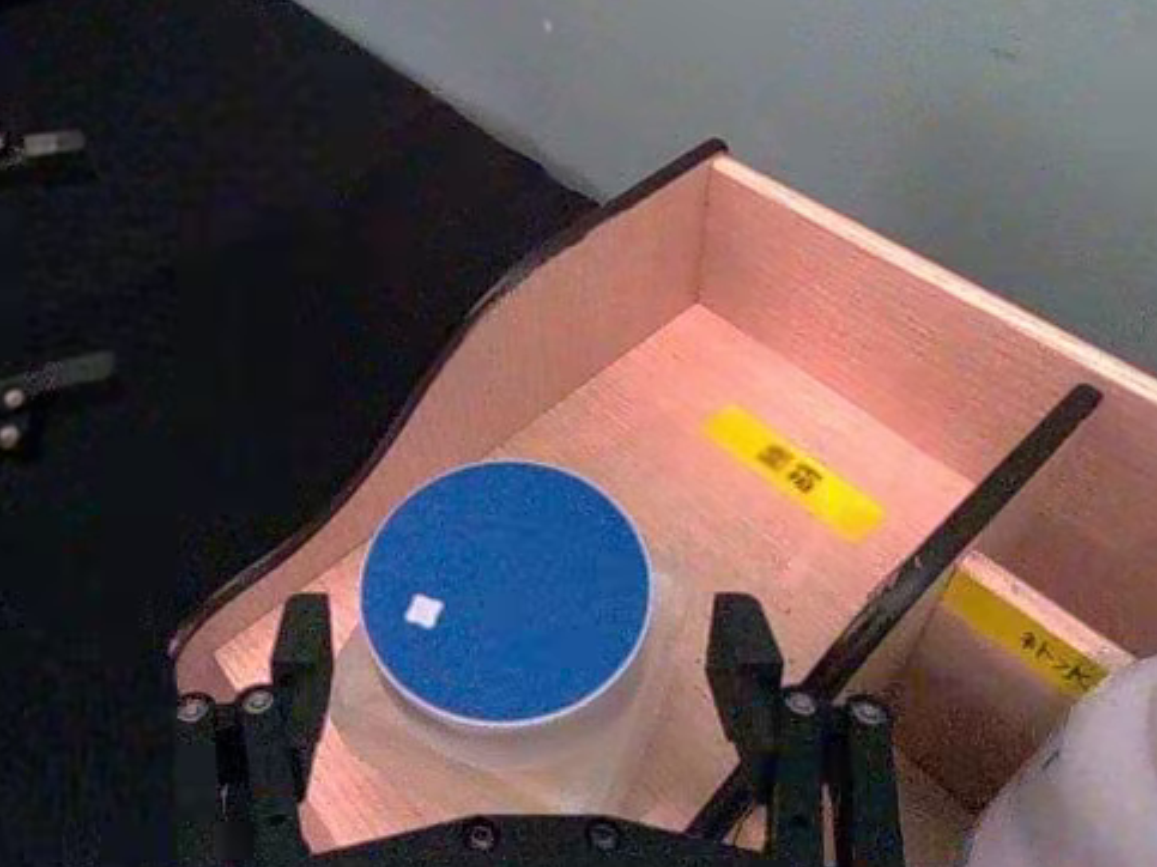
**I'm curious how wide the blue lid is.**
5.1 centimeters

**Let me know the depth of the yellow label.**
24.6 centimeters

